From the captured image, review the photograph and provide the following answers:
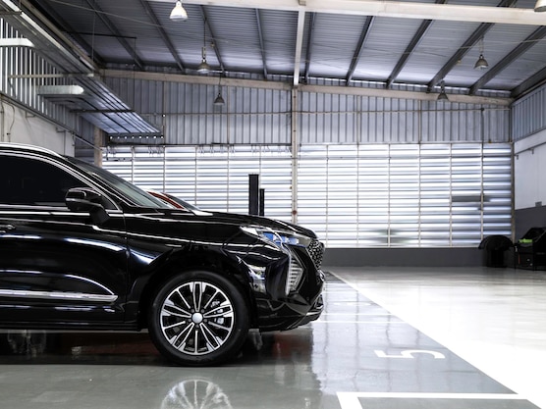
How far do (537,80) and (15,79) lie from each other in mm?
16410

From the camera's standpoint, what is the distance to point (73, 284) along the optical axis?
458 cm

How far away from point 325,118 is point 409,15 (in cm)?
1035

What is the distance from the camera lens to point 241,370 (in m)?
4.58

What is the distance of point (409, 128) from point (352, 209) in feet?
12.2

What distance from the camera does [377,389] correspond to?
4065mm

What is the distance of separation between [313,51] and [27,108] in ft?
28.9

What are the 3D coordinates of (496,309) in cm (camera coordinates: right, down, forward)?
(308, 145, 891)

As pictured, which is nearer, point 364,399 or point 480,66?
point 364,399

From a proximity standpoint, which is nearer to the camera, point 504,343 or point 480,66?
point 504,343

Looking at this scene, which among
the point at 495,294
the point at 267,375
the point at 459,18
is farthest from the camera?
the point at 459,18

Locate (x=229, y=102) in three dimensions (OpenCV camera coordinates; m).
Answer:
(-1.66, -3.87, 24.27)

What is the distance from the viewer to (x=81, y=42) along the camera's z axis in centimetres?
2139

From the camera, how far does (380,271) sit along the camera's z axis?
20.1m

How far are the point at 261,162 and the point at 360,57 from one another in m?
5.80

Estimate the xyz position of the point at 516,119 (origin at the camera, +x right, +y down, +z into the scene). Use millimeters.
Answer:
(8949, -3147, 23808)

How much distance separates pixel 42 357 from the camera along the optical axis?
4992 millimetres

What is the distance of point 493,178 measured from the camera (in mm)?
24279

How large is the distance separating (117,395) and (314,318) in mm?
1716

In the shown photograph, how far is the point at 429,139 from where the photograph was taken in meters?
24.3

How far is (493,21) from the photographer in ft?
46.5

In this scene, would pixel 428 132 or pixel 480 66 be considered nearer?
pixel 480 66

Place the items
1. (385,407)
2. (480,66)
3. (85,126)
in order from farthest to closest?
(85,126)
(480,66)
(385,407)
